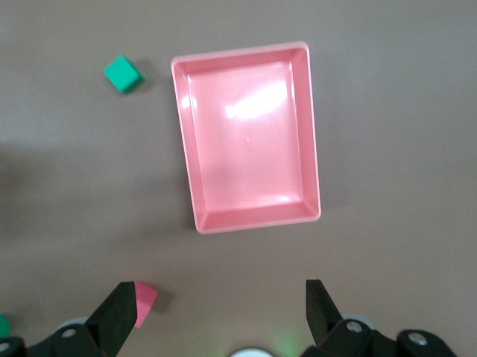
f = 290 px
Q: Please find the distance between the pink tray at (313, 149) and the gripper's fingertips. I need it in m.
A: Around 0.415 metres, I'd say.
